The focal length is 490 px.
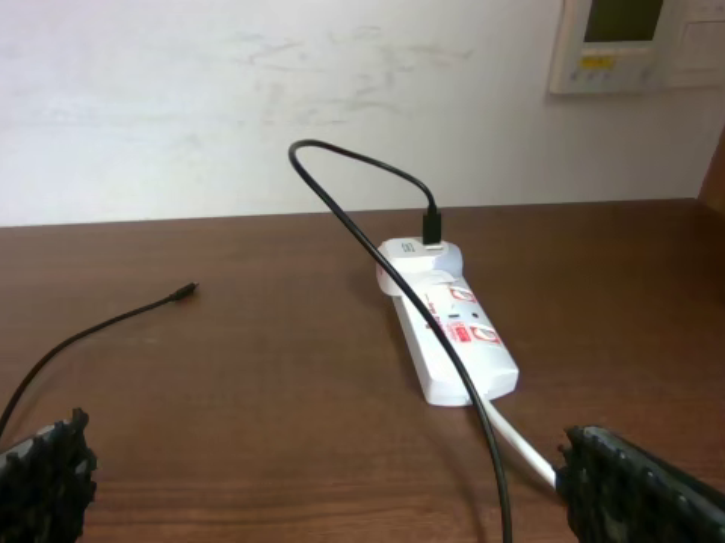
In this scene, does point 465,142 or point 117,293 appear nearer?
point 117,293

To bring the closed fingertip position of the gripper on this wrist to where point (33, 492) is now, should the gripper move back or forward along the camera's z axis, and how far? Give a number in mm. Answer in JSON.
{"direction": "back", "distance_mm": 22}

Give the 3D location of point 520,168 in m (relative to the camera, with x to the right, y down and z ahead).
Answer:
(0.197, -0.130, 0.630)

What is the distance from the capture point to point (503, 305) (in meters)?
0.447

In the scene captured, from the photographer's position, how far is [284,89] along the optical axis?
1.787 feet

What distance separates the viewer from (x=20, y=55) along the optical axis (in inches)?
19.21

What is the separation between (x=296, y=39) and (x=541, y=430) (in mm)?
445

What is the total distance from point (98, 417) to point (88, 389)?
0.032 m

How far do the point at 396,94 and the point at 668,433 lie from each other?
1.377 feet

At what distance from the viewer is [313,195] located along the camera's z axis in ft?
2.010

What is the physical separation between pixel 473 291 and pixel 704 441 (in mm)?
203

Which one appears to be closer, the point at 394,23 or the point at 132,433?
the point at 132,433

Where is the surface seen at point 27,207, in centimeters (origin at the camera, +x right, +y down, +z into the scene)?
(-41.0, -7.9, 56.9)

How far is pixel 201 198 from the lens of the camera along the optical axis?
0.595 metres

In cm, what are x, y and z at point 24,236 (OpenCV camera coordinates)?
(-40.2, -4.2, 55.3)

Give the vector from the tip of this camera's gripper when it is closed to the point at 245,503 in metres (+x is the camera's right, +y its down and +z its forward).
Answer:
(-0.058, 0.094, 0.173)

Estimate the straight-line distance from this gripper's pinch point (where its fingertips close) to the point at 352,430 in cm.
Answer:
23.1

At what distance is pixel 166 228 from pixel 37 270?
0.146m

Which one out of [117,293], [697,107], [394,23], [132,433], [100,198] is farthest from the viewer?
[697,107]

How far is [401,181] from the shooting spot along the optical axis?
0.619m

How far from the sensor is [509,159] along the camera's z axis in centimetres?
62.2

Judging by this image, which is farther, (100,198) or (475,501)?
(100,198)

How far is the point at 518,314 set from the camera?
17.15 inches

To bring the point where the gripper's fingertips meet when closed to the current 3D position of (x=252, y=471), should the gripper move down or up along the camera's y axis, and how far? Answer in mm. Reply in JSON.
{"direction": "down", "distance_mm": 84}

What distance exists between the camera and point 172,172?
57.4cm

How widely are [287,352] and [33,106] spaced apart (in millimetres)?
414

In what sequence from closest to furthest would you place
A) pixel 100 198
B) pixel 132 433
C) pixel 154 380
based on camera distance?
pixel 132 433
pixel 154 380
pixel 100 198
